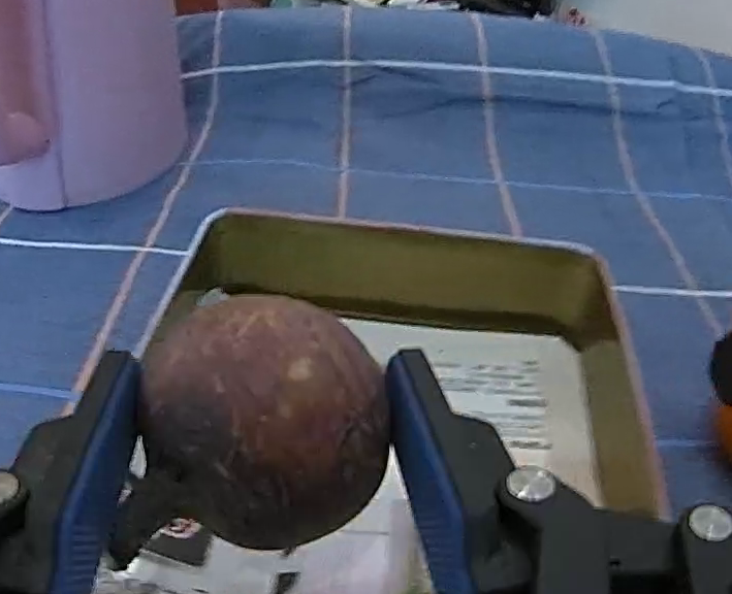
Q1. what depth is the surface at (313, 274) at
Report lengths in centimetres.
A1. 25.0cm

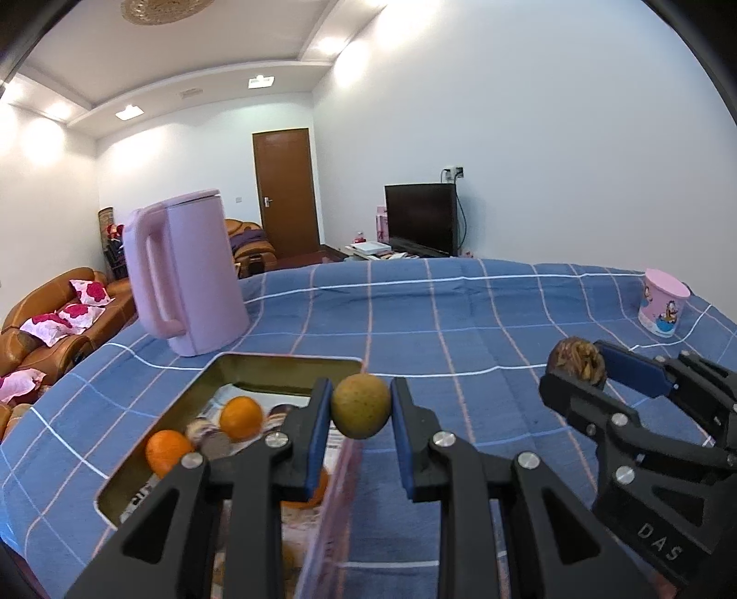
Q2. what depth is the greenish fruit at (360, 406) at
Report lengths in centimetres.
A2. 10.4cm

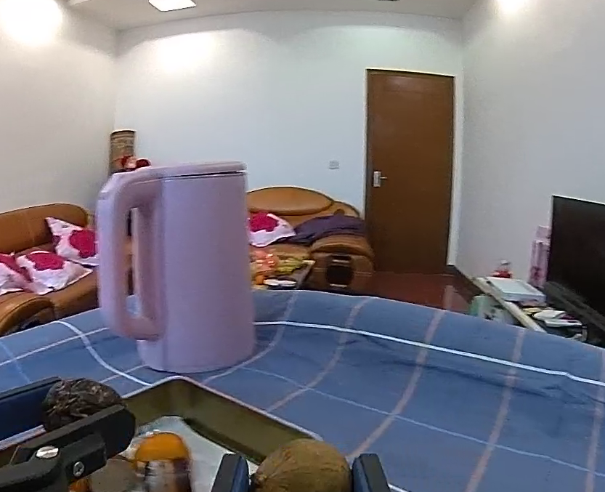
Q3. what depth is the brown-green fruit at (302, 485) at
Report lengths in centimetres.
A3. 10.1cm

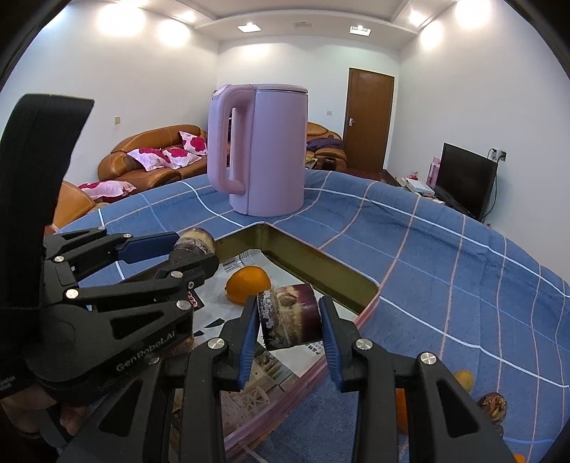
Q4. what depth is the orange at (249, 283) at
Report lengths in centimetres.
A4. 18.6cm

